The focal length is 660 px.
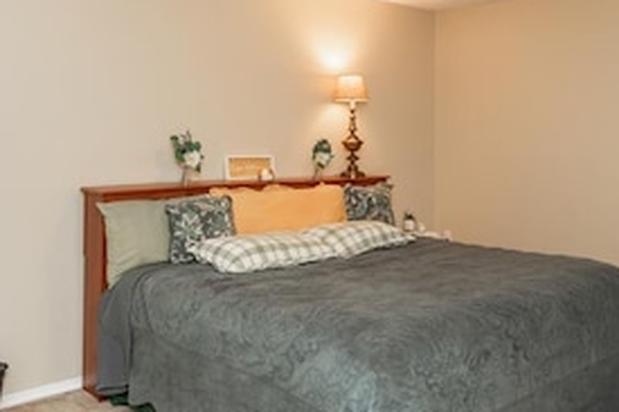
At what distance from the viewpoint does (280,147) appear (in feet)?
15.9

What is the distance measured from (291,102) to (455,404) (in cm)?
296

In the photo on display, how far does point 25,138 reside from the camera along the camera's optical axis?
12.7 feet

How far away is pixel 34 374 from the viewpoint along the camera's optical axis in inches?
156

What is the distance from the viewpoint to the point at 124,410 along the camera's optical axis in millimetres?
3698

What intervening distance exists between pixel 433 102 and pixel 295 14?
163 centimetres

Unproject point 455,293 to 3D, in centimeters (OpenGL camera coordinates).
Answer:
(65, -38, -287)

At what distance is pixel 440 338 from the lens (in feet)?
8.08

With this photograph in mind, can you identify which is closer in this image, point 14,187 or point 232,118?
point 14,187

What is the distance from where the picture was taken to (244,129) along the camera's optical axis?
4.67m

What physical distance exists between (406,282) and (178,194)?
167 centimetres

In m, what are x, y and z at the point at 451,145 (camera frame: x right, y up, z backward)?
(1.28, 0.54, -5.77)

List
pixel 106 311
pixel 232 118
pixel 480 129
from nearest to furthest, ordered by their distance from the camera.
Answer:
pixel 106 311 → pixel 232 118 → pixel 480 129

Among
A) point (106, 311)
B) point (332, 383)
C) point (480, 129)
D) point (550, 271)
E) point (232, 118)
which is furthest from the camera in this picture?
point (480, 129)

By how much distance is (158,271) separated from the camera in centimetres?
363

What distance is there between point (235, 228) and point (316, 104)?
4.58ft

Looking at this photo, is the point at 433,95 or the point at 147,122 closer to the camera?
the point at 147,122

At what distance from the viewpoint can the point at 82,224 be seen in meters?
4.08

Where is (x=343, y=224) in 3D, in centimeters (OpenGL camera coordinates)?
(24, -11, -425)

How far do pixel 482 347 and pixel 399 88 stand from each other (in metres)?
3.42

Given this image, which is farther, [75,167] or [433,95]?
[433,95]

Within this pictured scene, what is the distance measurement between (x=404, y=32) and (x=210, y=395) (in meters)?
3.67

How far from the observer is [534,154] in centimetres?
507
